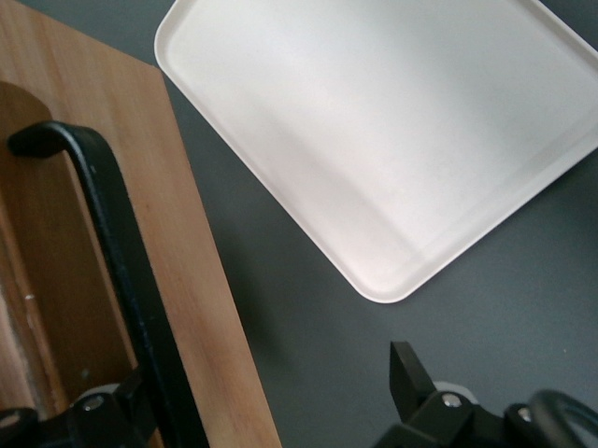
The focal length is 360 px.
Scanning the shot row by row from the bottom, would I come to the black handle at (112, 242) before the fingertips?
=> no
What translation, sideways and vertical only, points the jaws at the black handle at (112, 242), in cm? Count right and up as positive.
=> [-4.9, 5.3]
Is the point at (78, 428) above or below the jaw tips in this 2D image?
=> below
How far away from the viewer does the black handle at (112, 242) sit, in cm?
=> 11.0
